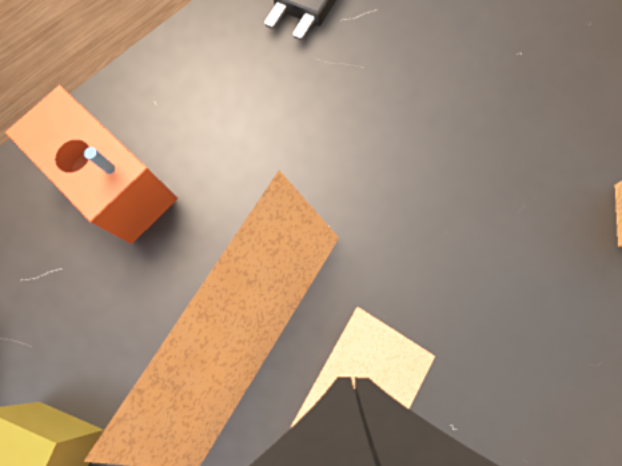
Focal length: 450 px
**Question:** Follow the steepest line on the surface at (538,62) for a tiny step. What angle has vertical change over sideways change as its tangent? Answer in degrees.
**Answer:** 0 deg.

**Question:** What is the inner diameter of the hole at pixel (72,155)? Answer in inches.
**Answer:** 0.8 inches.

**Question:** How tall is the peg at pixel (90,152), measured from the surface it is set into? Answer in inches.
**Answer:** 0.7 inches.

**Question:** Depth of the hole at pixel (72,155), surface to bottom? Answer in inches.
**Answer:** 0.6 inches.

